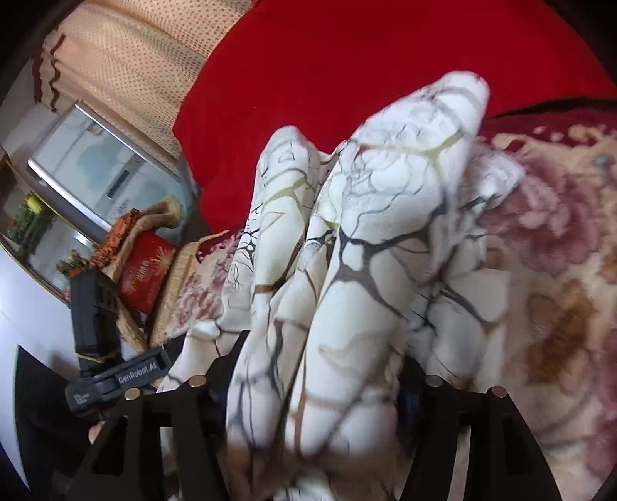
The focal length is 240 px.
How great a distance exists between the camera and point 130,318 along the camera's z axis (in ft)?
2.148

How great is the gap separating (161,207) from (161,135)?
1.476 ft

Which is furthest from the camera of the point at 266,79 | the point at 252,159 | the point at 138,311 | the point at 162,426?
the point at 138,311

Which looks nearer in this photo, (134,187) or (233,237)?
(233,237)

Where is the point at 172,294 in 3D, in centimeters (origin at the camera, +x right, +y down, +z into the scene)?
(-49.0, 8.5, 72.4)

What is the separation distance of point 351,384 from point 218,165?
688 mm

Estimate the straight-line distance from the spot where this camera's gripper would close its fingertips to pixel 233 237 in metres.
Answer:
0.446

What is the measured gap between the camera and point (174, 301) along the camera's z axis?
712 mm

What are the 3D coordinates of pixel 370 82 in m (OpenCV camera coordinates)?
(0.085, -0.275, 0.258)

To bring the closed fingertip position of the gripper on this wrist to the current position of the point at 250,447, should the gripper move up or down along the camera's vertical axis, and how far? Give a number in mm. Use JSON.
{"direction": "down", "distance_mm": 22}

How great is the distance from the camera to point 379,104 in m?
0.268

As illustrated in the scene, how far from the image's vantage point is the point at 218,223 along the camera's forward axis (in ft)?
2.278

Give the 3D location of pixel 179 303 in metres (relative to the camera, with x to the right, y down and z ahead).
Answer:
(-0.384, 0.098, 0.606)

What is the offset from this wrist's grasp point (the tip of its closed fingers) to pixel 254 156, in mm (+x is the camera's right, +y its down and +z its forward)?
(-131, -291, 345)

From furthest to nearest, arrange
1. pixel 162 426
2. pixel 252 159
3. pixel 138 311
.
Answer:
pixel 138 311, pixel 252 159, pixel 162 426

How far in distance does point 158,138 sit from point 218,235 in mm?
837

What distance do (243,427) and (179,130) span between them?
3.160ft

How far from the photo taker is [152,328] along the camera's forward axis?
0.681 meters

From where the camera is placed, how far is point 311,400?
2.45 inches

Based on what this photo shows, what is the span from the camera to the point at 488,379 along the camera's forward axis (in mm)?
71

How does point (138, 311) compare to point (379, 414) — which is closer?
point (379, 414)

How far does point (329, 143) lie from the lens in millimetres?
349

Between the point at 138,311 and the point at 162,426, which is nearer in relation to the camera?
the point at 162,426

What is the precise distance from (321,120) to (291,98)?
0.289 feet

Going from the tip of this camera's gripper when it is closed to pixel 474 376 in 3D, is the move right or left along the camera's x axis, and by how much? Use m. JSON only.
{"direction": "right", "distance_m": 0.068}

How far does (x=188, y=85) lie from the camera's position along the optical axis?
63.8 cm

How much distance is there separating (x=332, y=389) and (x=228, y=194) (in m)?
0.640
